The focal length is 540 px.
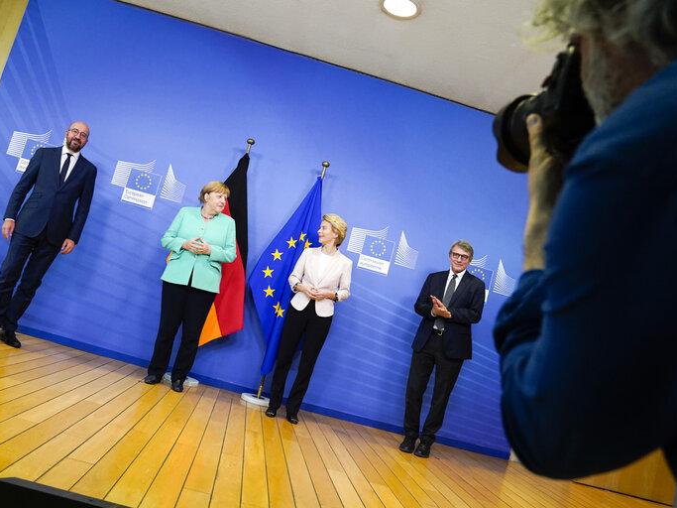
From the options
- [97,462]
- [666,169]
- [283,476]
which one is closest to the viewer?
[666,169]

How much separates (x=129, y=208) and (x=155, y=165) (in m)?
0.42

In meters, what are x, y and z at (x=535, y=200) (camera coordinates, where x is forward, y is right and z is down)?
(0.55, 0.20, -0.05)

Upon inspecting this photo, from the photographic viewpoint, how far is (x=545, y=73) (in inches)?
165

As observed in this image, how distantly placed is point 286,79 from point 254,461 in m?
3.33

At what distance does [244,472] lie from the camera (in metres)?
2.31

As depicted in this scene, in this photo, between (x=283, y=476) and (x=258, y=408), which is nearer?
(x=283, y=476)

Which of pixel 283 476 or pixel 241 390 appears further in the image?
pixel 241 390

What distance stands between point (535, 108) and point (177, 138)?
4.36m

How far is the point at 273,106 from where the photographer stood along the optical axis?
468 cm

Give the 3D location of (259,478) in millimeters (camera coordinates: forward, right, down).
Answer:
(2285, -337, 954)

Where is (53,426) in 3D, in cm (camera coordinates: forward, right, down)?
(227, -120, 72)

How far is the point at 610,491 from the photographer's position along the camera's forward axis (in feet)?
14.1

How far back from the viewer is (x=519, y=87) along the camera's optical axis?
4453 millimetres

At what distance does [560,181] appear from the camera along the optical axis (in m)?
0.54

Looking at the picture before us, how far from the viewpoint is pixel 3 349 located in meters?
3.50

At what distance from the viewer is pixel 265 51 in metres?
4.73

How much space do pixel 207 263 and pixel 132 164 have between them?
135 centimetres

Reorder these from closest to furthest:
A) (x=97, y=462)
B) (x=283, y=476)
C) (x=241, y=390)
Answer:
(x=97, y=462), (x=283, y=476), (x=241, y=390)

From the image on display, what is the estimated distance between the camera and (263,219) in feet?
15.0

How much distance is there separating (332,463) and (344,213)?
7.60 feet

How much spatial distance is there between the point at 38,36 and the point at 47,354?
8.92 ft
